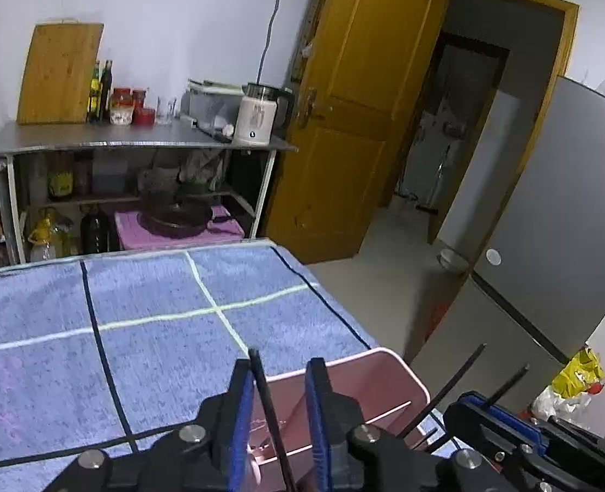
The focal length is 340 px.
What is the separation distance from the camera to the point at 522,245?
91.5cm

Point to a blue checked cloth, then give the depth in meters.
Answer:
(65, 344), 0.303 meters

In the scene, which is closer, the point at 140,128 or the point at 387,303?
the point at 140,128

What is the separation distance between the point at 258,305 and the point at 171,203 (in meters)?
1.023

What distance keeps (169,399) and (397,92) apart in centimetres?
183.0

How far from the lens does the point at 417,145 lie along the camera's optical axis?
11.277ft

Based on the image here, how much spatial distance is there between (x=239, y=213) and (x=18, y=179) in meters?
1.002

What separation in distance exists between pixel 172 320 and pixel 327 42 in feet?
4.404

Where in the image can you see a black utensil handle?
(269, 415)

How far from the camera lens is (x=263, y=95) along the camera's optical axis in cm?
117.9

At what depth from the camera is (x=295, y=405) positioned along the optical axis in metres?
0.237

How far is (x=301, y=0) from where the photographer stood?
1415mm

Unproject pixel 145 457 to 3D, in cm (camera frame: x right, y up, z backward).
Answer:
(-3.8, -5.1, -6.3)

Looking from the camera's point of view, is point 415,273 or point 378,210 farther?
point 378,210

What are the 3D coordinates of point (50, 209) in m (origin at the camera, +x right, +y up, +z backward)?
(-1.085, 0.192, -1.158)

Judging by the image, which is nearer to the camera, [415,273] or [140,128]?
[140,128]

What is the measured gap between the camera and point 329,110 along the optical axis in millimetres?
1478

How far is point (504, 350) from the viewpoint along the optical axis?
3.151 feet

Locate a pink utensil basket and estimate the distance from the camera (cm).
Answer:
(397, 371), 25.2 cm

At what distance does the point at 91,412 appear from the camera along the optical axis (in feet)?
0.819
